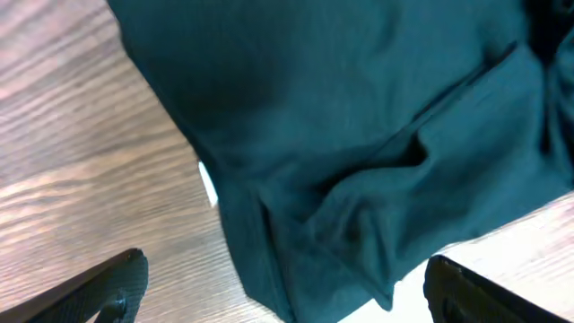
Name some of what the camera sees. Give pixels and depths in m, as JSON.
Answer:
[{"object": "small white label", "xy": [208, 183], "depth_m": 0.178}]

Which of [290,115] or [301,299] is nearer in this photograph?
[290,115]

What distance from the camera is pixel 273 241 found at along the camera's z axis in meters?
0.185

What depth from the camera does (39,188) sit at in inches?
6.57

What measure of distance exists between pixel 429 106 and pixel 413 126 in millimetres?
13

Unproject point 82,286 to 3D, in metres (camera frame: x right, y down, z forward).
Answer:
(-0.048, 0.029, 0.067)

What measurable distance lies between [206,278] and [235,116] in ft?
0.385

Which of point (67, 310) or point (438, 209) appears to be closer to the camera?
point (67, 310)

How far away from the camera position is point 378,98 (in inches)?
6.08

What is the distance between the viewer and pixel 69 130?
0.159m

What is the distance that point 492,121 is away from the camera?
0.529ft

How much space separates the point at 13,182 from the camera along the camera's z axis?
16.4 cm

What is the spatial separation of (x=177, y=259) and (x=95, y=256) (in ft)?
0.166

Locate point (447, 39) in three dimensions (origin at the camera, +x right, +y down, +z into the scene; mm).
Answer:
(82, -63, 148)

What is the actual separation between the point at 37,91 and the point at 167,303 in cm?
15.4

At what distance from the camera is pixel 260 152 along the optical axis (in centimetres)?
15.7

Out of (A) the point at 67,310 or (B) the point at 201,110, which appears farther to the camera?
(B) the point at 201,110

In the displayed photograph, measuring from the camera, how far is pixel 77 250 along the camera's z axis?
0.182 meters
